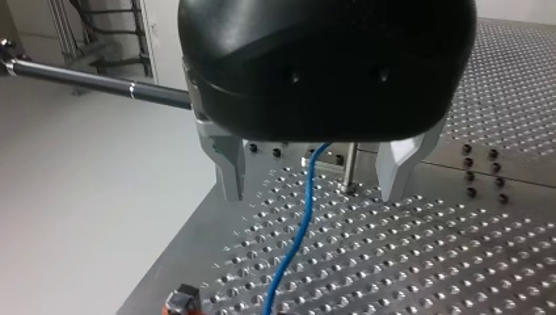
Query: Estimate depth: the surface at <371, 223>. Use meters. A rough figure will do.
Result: 0.38 m
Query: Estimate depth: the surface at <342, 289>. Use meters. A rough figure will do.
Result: 0.31 m
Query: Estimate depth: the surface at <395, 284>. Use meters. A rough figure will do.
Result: 0.32 m
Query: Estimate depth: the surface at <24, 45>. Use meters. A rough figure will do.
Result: 2.42 m
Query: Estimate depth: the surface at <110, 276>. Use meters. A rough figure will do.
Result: 1.21 m
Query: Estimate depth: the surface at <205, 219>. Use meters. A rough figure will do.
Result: 0.38 m
